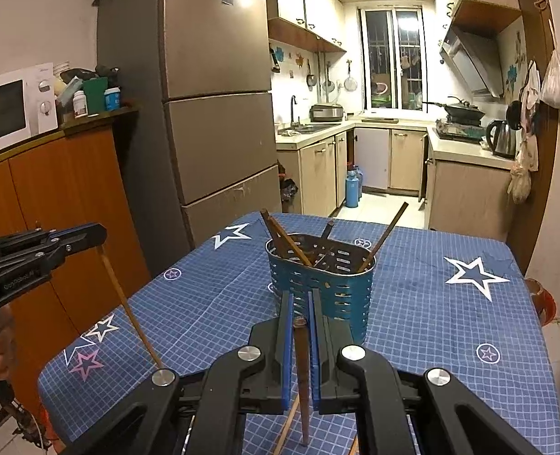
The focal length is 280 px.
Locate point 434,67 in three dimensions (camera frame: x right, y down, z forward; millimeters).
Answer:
(1766, -1868, 2489)

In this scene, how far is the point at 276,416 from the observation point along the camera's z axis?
282 mm

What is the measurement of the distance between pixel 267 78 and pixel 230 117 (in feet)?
1.02

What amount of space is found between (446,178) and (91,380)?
5.311 feet

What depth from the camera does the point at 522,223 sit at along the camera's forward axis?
1.03 m

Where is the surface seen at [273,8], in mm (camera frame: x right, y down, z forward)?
(-72, -1476, 1468)

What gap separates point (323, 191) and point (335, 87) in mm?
1737

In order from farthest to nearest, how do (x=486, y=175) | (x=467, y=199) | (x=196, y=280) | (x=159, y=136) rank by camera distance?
(x=467, y=199)
(x=486, y=175)
(x=159, y=136)
(x=196, y=280)

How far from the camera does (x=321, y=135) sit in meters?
1.96

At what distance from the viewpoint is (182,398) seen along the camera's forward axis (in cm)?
6.6

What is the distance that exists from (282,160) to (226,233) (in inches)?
42.42

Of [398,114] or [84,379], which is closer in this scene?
[84,379]

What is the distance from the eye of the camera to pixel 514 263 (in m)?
0.47

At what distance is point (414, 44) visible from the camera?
8.285 ft

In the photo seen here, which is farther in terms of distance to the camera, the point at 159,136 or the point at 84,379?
the point at 159,136

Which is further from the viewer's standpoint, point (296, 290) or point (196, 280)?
point (196, 280)

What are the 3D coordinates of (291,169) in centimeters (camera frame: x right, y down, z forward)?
(6.8, -36.3, 173.6)

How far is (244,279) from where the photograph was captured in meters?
0.56

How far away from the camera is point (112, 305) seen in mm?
916

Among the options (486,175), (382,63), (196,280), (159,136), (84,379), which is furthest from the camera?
(382,63)

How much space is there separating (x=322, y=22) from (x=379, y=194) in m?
1.94

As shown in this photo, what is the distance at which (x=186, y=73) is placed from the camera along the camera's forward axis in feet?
2.51

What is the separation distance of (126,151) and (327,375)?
117.1cm
